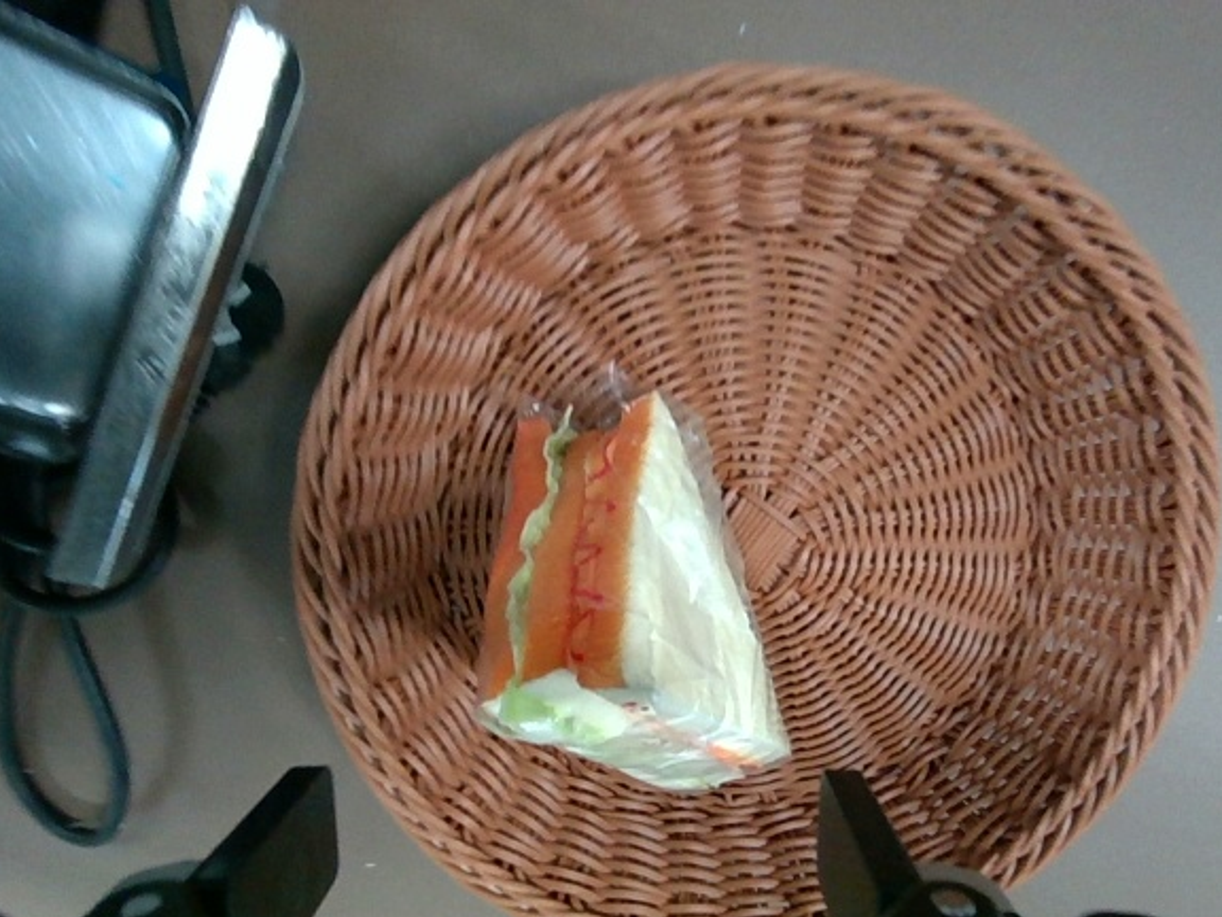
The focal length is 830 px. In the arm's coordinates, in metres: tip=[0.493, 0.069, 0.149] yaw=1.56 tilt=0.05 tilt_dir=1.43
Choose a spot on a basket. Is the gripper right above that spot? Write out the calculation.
Basket: at (932, 355)
Going straight down, the gripper lands at: (585, 721)
Error right in the picture: about 0.120 m
Error up in the picture: about 0.085 m
Picture right, in the arm's axes = (cos(yaw), sin(yaw)) = (cos(1.56), sin(1.56)) = (0.011, 1.000)
Picture up, in the arm's axes = (-sin(yaw), cos(yaw)) = (-1.000, 0.011)
Move = error right * picture right + error up * picture up = 0.120 * (0.011, 1.000) + 0.085 * (-1.000, 0.011) = (-0.084, 0.121) m
Goal = tip + move = (0.493, 0.069) + (-0.084, 0.121) = (0.409, 0.190) m
Length of the move = sqrt((-0.084)^2 + 0.121^2) = 0.147 m
Lined up (within 0.02 m)? 0.147 >= 0.02, so no
